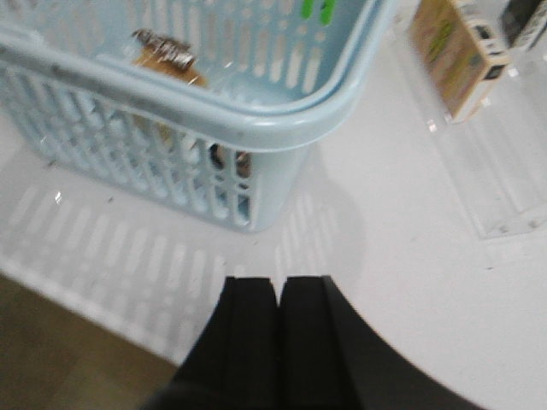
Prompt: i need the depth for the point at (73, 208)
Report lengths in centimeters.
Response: 39.0 cm

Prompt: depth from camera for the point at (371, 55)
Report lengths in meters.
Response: 0.251 m

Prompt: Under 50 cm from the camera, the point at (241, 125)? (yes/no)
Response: Yes

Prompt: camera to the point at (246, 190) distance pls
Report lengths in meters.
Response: 0.309 m

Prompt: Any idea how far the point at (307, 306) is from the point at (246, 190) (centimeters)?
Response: 21.3 cm

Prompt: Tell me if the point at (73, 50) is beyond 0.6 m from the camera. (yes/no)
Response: No

